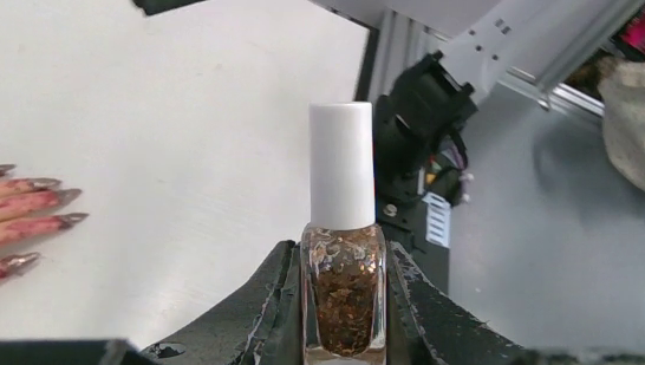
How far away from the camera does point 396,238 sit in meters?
0.555

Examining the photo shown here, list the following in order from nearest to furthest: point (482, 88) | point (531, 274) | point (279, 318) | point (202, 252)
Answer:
1. point (279, 318)
2. point (202, 252)
3. point (482, 88)
4. point (531, 274)

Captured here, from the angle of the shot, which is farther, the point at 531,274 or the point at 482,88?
the point at 531,274

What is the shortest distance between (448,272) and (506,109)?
33.8cm

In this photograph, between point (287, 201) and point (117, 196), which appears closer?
point (117, 196)

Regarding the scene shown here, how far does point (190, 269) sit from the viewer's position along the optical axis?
461 millimetres

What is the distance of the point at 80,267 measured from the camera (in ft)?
1.407

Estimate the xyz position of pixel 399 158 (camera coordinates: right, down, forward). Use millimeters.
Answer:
(89, -27, 584)

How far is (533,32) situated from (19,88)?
496mm

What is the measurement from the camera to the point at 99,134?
0.505m

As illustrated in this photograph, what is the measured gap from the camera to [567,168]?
2.473 feet

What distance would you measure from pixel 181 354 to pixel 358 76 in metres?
0.647

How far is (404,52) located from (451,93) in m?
0.258

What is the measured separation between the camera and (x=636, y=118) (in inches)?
29.94

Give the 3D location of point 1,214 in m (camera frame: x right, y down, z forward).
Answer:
(-0.243, 0.024, 0.400)

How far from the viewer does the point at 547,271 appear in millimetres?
621

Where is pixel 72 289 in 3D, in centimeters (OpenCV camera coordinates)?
(-19.9, 8.6, 41.7)

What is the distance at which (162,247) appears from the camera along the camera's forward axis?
46.3cm

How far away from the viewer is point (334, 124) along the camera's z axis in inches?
4.76

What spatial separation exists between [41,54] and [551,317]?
0.623 m

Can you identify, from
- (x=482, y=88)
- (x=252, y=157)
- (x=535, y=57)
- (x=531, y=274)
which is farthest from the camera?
(x=535, y=57)

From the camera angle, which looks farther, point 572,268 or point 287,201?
point 572,268
